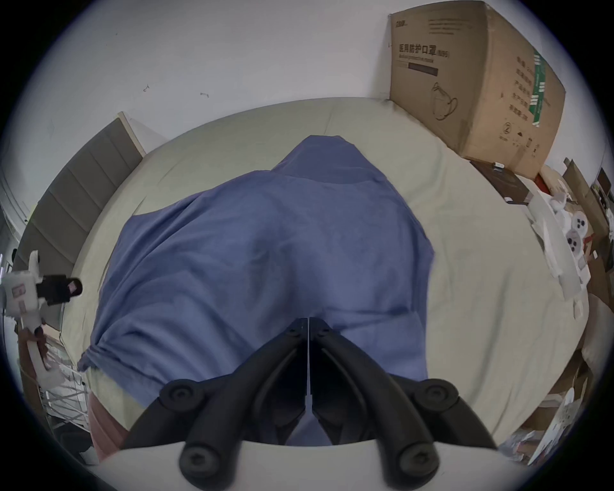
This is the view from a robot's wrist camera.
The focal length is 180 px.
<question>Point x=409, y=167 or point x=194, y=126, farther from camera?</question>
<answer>Point x=194, y=126.</answer>
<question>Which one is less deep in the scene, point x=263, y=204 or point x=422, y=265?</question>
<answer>Point x=422, y=265.</answer>
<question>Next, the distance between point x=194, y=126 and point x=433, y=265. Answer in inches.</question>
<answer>Roughly 46.4 in.</answer>
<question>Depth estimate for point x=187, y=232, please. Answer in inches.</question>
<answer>Roughly 10.4 in.</answer>
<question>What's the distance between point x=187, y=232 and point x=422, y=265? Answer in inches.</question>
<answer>Roughly 13.9 in.</answer>
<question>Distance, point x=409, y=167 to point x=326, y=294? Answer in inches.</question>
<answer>Roughly 11.8 in.</answer>
